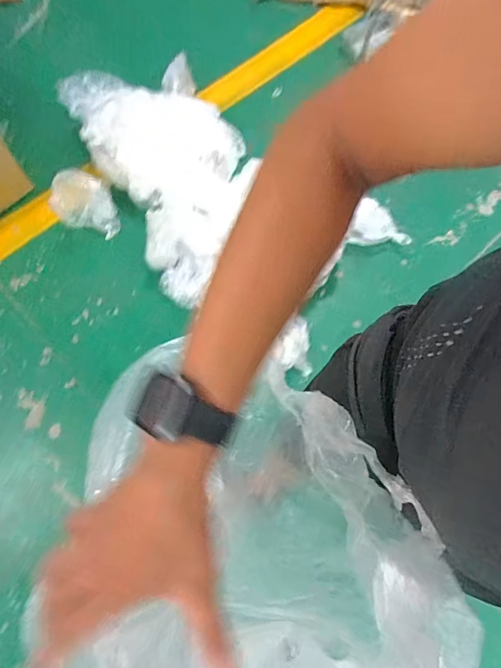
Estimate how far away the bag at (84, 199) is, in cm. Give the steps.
Opposite edges: (48, 198), (120, 222)
Physical size ~ 24.1 cm
Size in the image = sqrt((120 - 48)**2 + (222 - 198)**2) = 76 px
Focal length ~ 430 px
Distance = focal length * physical size / size in the image = 430 * 24.1 / 76 = 136.4 cm
